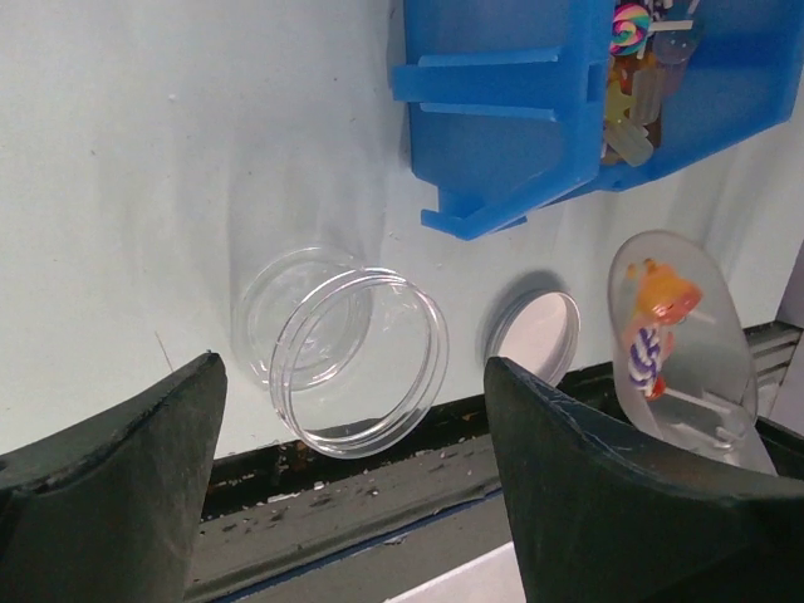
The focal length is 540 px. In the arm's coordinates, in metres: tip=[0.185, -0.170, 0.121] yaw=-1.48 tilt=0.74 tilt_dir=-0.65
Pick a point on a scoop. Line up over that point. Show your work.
Scoop: at (679, 341)
Going straight down, the gripper lands at: (217, 264)
Error right in the picture ≈ 0.156 m
Error up in the picture ≈ -0.027 m
Picture right, in the arm's axes = (cos(yaw), sin(yaw)) = (cos(-1.48), sin(-1.48)) = (0.091, -0.996)
Picture up, in the arm's axes = (-sin(yaw), cos(yaw)) = (0.996, 0.091)
Move = error right × picture right + error up × picture up = 0.156 × (0.091, -0.996) + (-0.027) × (0.996, 0.091) = (-0.013, -0.158) m
Target = tip + move = (0.185, -0.170) + (-0.013, -0.158) = (0.172, -0.328) m
Distance to move = √((-0.013)² + (-0.158)²) = 0.159 m
Lined up to begin with (within 0.02 m)? 0.159 ≥ 0.02, so no
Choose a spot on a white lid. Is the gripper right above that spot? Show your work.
White lid: at (534, 332)
Going straight down, the gripper lands at: (217, 264)
Error right in the picture ≈ 0.220 m
Error up in the picture ≈ -0.085 m
Picture right, in the arm's axes = (cos(yaw), sin(yaw)) = (cos(-1.48), sin(-1.48)) = (0.091, -0.996)
Picture up, in the arm's axes = (-sin(yaw), cos(yaw)) = (0.996, 0.091)
Move = error right × picture right + error up × picture up = 0.220 × (0.091, -0.996) + (-0.085) × (0.996, 0.091) = (-0.065, -0.227) m
Target = tip + move = (0.185, -0.170) + (-0.065, -0.227) = (0.120, -0.397) m
Distance to move = √((-0.065)² + (-0.227)²) = 0.236 m
Lined up (within 0.02 m)? 0.236 ≥ 0.02, so no
